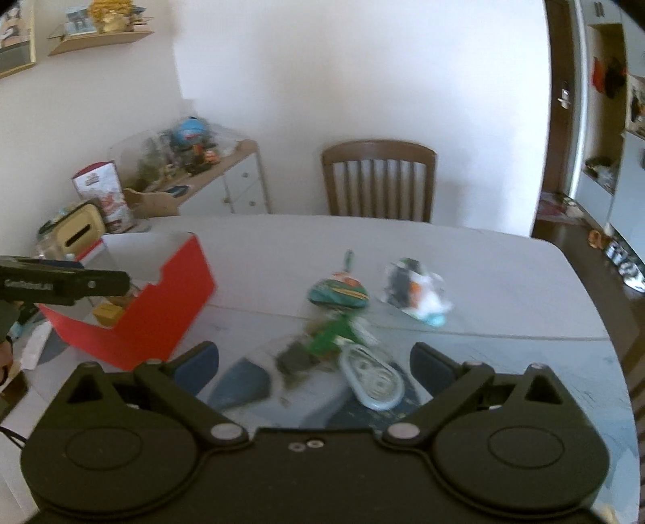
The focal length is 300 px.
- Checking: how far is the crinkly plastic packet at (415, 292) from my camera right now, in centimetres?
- 34.4 cm
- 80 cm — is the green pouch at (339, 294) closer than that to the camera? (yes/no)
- yes
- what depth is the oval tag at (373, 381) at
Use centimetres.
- 29.3 cm
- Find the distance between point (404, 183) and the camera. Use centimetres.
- 111.0 cm
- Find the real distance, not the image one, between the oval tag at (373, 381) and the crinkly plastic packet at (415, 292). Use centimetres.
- 11.8 cm
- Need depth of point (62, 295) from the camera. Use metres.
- 0.129 m
